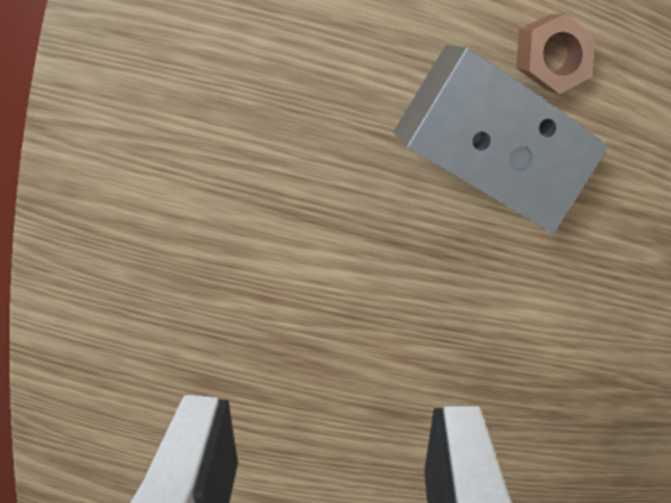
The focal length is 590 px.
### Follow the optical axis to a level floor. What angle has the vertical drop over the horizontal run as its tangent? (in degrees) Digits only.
68

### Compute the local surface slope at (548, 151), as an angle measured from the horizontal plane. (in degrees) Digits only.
0

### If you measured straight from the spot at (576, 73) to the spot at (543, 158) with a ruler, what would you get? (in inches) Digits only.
2

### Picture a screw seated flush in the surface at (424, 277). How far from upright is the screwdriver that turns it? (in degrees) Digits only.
0

